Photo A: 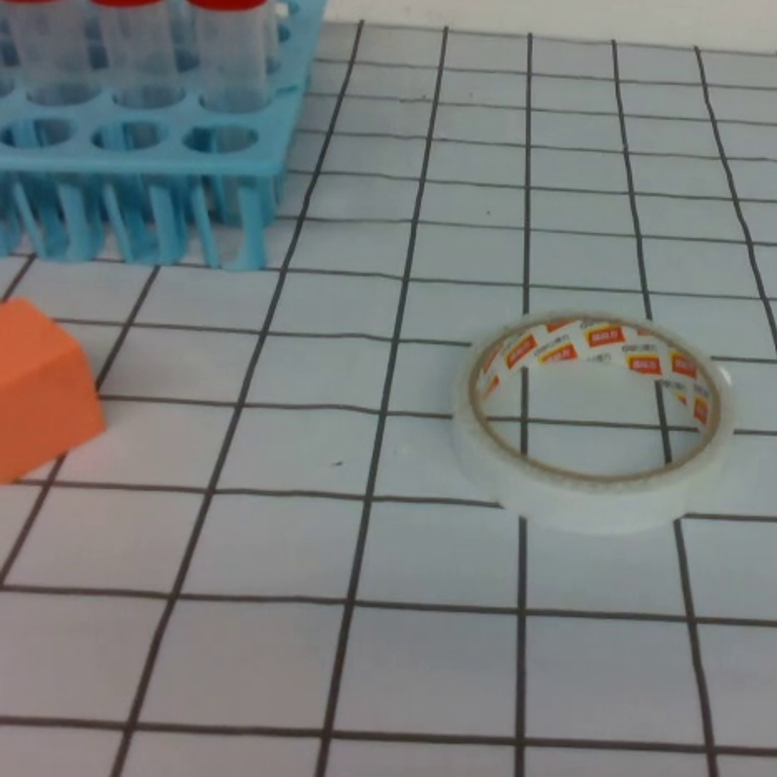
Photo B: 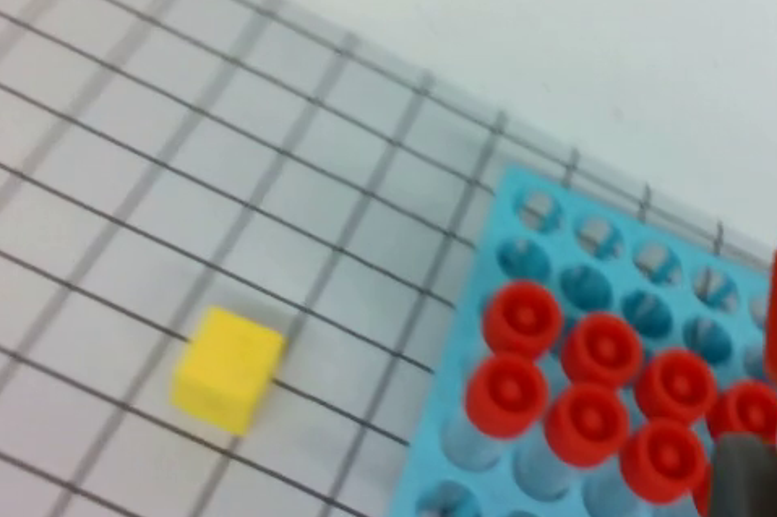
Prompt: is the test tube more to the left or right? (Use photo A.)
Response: Left

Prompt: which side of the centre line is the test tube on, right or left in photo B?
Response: Right

